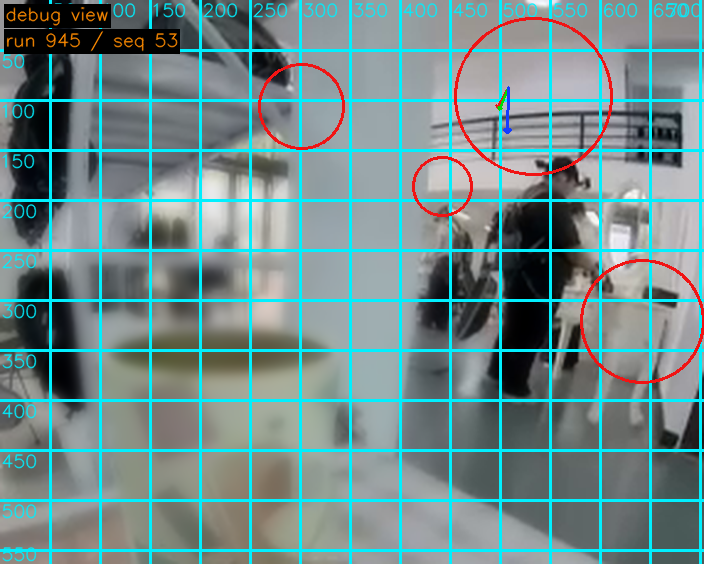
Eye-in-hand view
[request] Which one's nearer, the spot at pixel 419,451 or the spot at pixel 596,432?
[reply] the spot at pixel 419,451
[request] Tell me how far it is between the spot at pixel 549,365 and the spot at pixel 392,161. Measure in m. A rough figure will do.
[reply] roughly 3.4 m
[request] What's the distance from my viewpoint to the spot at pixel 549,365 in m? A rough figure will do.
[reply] roughly 3.4 m
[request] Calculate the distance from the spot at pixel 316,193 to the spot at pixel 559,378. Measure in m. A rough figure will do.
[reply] roughly 3.1 m
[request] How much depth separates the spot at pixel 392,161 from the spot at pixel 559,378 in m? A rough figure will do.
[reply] roughly 2.3 m
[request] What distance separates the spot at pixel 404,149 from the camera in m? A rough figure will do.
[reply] roughly 0.8 m
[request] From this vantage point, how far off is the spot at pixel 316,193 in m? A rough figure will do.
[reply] roughly 0.8 m
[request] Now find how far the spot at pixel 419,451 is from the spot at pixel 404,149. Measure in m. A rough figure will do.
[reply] roughly 1.3 m
